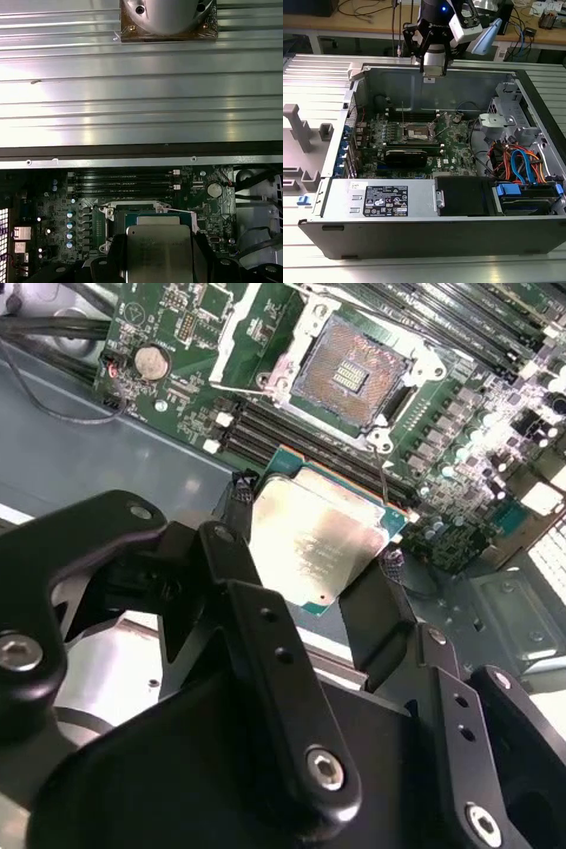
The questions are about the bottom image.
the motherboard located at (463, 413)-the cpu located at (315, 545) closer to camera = cpu
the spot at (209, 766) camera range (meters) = 0.065
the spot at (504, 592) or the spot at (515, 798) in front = spot at (515, 798)
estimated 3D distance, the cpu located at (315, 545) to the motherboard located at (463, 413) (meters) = 0.209
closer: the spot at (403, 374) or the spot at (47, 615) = spot at (47, 615)
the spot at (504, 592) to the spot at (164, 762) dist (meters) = 0.291
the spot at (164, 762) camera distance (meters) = 0.063
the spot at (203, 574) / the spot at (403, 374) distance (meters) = 0.241
